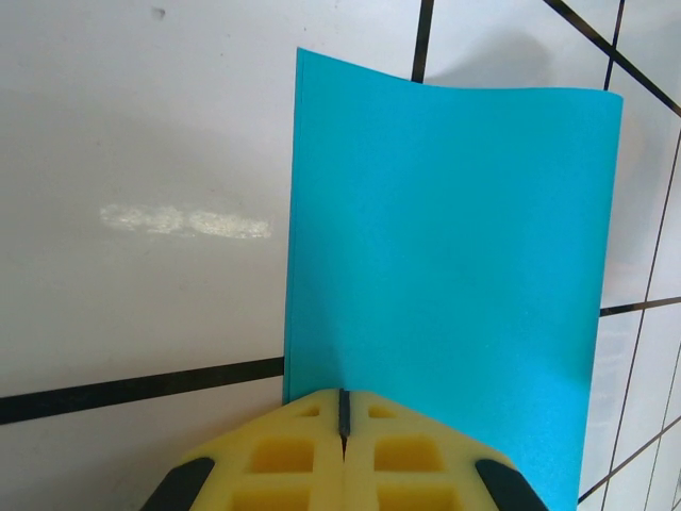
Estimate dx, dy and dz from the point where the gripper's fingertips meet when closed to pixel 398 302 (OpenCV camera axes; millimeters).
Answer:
(13, -24, 4)

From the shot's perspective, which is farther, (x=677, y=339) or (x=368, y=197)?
(x=677, y=339)

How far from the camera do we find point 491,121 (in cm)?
9.6

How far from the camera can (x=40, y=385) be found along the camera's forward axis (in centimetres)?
5.9

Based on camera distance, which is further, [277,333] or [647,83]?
[647,83]

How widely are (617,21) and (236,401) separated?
17.9cm

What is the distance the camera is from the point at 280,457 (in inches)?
2.87

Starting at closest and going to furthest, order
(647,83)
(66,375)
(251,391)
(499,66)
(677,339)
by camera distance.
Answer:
(66,375) < (251,391) < (499,66) < (647,83) < (677,339)

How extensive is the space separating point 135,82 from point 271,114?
0.022 metres

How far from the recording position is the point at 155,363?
0.069 m

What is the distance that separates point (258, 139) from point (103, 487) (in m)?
0.062

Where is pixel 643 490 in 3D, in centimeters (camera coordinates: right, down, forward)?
(21.4, 16.3, 29.3)

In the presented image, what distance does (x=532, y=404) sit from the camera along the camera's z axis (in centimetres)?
11.2

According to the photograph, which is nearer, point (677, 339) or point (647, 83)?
point (647, 83)

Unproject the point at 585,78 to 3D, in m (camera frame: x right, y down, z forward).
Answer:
(0.085, -0.061, 0.142)

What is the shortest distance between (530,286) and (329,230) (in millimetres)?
55

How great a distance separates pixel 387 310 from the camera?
0.319 ft

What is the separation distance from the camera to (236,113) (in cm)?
7.0

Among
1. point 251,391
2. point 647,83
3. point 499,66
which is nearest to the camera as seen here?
point 251,391

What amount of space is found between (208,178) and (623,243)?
194mm

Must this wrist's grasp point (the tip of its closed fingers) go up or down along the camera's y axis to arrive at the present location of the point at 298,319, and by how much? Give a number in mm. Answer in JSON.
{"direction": "up", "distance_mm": 22}

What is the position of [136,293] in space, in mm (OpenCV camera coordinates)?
(-31, 5, 65)

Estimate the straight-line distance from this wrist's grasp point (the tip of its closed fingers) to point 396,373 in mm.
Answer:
16

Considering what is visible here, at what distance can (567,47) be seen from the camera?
0.432ft

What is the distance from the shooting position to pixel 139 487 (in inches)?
2.78

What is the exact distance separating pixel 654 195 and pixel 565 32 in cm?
12.3

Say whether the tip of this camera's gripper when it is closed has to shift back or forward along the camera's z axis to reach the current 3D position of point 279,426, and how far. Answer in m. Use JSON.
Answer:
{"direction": "back", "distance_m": 0.020}
